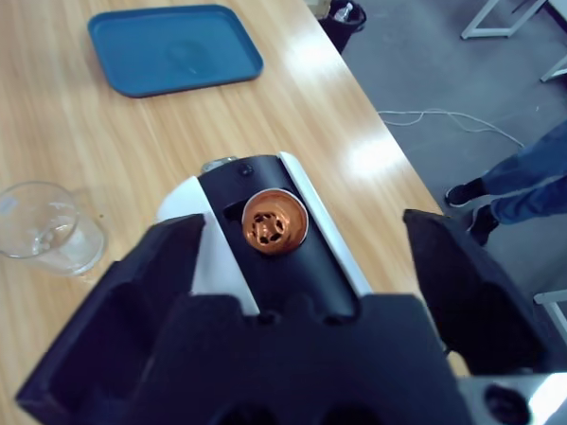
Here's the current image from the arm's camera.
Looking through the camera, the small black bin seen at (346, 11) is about 150.0 cm away.
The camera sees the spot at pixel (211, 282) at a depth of 14.0 cm.
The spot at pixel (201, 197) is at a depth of 14.8 cm.
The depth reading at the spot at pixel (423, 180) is 150.2 cm.
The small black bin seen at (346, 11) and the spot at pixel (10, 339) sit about 179.5 cm from each other.
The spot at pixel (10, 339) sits 27.1 cm from the camera.
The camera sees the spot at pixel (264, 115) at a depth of 45.6 cm.
